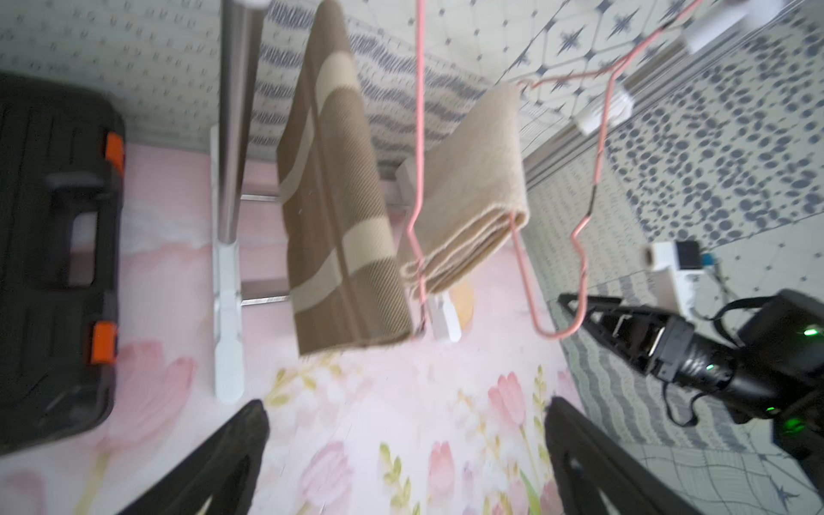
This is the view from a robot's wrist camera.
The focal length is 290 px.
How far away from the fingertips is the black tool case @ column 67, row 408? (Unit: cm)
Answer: about 34.9 cm
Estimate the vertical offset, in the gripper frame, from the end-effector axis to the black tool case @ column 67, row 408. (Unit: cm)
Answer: down: 14.3 cm
